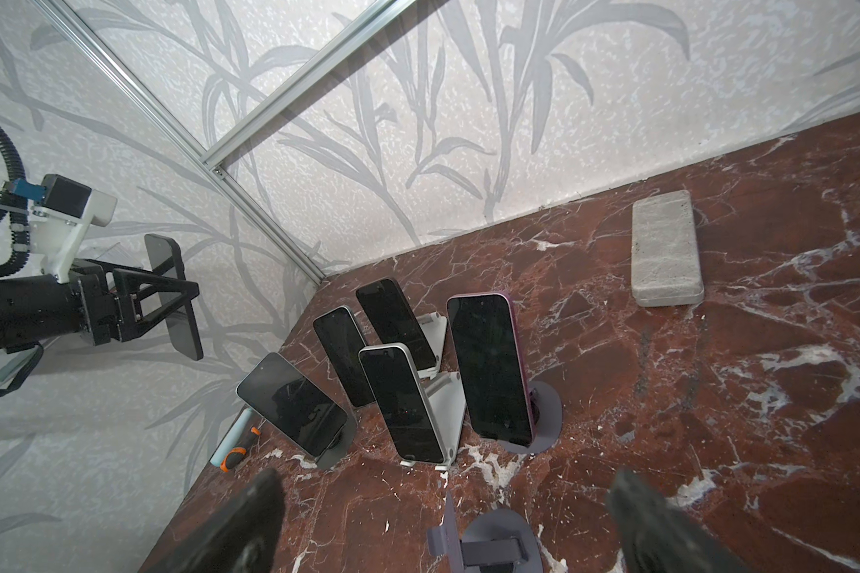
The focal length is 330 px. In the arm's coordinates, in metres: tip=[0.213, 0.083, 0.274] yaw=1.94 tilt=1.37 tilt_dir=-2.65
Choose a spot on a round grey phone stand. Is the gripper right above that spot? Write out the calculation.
Round grey phone stand: at (544, 396)
Spot straight below the gripper: below the picture
Error right in the picture ~ -0.020 m
Error up in the picture ~ 0.188 m
Picture right, in the arm's axes = (cos(yaw), sin(yaw)) = (cos(1.94), sin(1.94)) = (-0.361, 0.933)
Picture up, in the arm's axes = (-sin(yaw), cos(yaw)) = (-0.933, -0.361)
Move = error right * picture right + error up * picture up = -0.020 * (-0.361, 0.933) + 0.188 * (-0.933, -0.361) = (-0.168, -0.087) m
New position = tip + move = (0.213, 0.083) + (-0.168, -0.087) = (0.045, -0.004) m
Length of the move = sqrt((-0.168)**2 + (-0.087)**2) = 0.189 m
Lined up (within 0.02 m)? 0.189 >= 0.02, so no
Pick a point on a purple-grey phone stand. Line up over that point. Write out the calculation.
Purple-grey phone stand: at (495, 557)
Spot straight below the gripper: below the picture
Error right in the picture ~ -0.089 m
Error up in the picture ~ 0.043 m
Picture right, in the arm's axes = (cos(yaw), sin(yaw)) = (cos(1.94), sin(1.94)) = (-0.361, 0.933)
Picture up, in the arm's axes = (-sin(yaw), cos(yaw)) = (-0.933, -0.361)
Move = error right * picture right + error up * picture up = -0.089 * (-0.361, 0.933) + 0.043 * (-0.933, -0.361) = (-0.008, -0.099) m
New position = tip + move = (0.213, 0.083) + (-0.008, -0.099) = (0.205, -0.016) m
Length of the move = sqrt((-0.008)**2 + (-0.099)**2) = 0.099 m
Lined up before moving (within 0.02 m)? 0.099 >= 0.02, so no
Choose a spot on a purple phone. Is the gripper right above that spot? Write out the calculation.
Purple phone: at (482, 320)
Spot straight below the gripper: below the picture
Error right in the picture ~ -0.032 m
Error up in the picture ~ 0.187 m
Picture right, in the arm's axes = (cos(yaw), sin(yaw)) = (cos(1.94), sin(1.94)) = (-0.361, 0.933)
Picture up, in the arm's axes = (-sin(yaw), cos(yaw)) = (-0.933, -0.361)
Move = error right * picture right + error up * picture up = -0.032 * (-0.361, 0.933) + 0.187 * (-0.933, -0.361) = (-0.163, -0.097) m
New position = tip + move = (0.213, 0.083) + (-0.163, -0.097) = (0.050, -0.014) m
Length of the move = sqrt((-0.163)**2 + (-0.097)**2) = 0.190 m
Lined up (within 0.02 m)? 0.190 >= 0.02, so no
